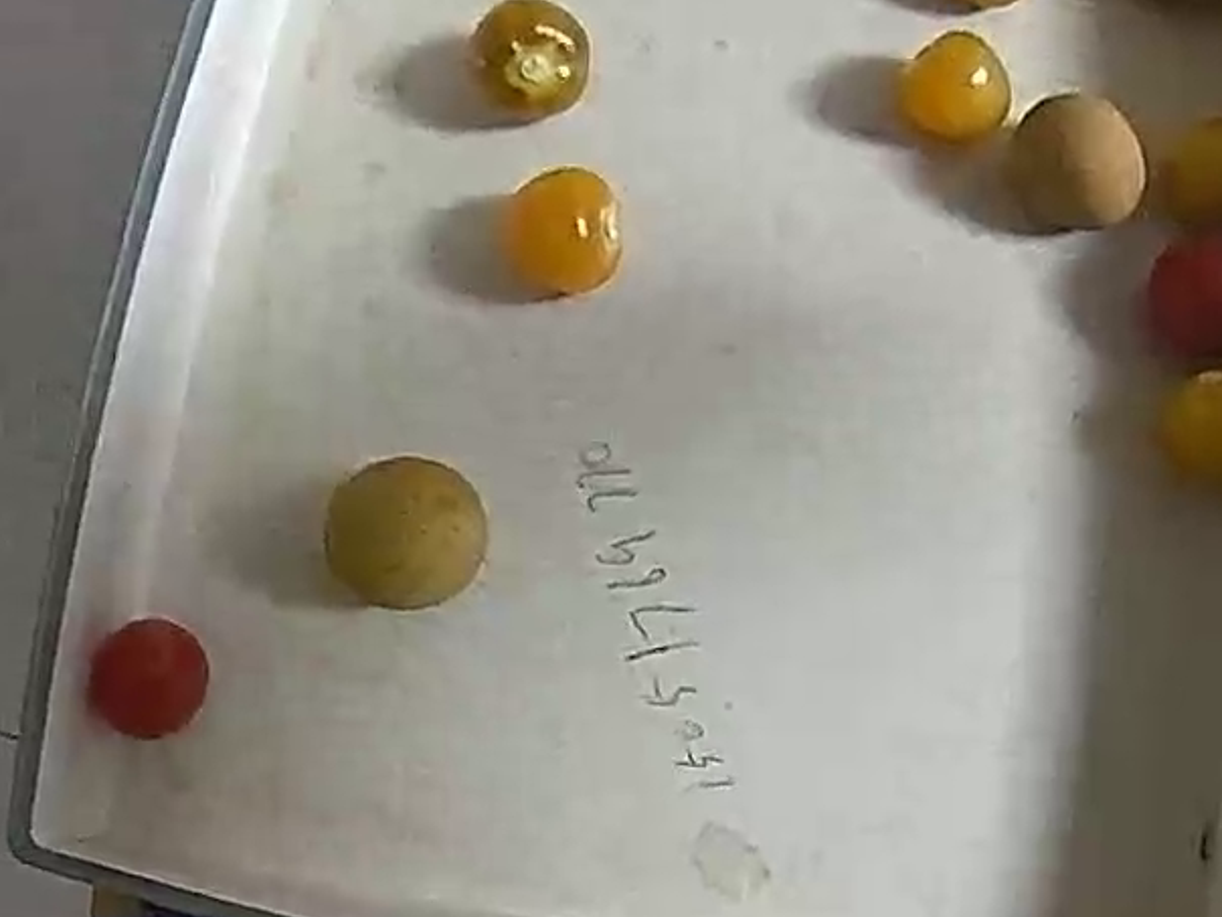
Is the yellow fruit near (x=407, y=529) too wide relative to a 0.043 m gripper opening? nope
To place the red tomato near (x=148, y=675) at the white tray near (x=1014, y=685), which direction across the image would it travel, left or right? right
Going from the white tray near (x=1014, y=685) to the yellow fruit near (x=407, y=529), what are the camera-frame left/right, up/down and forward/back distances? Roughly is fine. left: 0.10 m / up: 0.03 m / back: 0.01 m
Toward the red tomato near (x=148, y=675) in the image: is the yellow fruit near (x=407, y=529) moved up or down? down
